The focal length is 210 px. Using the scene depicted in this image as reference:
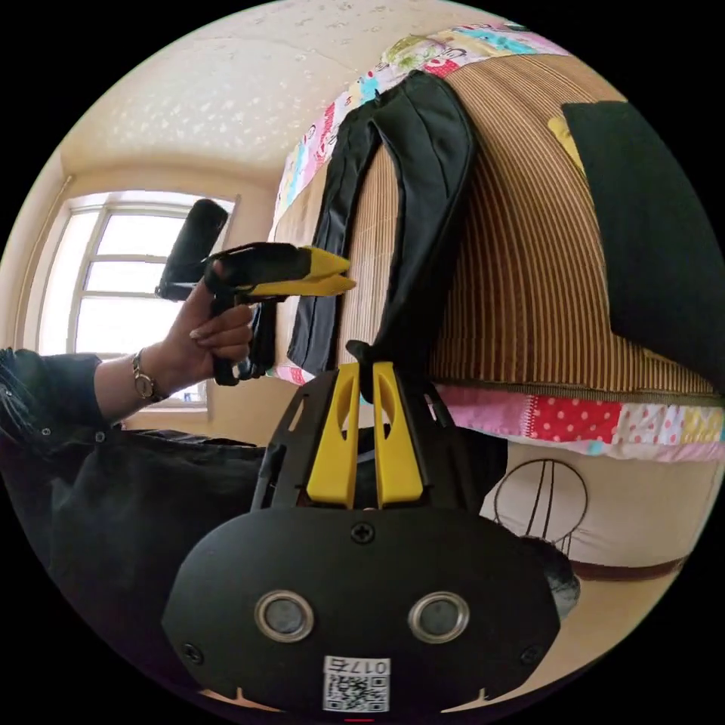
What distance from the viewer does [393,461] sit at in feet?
0.227

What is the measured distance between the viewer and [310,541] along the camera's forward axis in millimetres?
42

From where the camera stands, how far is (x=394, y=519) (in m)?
0.047

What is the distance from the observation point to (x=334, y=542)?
0.042 meters

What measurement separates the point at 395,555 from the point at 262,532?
0.113 ft

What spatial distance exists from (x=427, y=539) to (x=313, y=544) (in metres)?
0.028

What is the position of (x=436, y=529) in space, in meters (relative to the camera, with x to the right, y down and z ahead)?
(0.019, 0.041, 0.044)

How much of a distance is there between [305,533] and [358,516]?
15mm

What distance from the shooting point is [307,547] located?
1.60 inches

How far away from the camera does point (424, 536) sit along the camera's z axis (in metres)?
0.043

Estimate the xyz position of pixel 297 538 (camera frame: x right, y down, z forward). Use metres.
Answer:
(-0.017, 0.042, 0.042)

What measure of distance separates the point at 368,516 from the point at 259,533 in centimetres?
2.9

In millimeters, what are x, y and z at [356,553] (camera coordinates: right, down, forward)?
(-2, 44, 40)

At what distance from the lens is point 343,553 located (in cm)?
4.0

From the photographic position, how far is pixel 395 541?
0.139 feet

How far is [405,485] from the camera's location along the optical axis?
0.203 feet
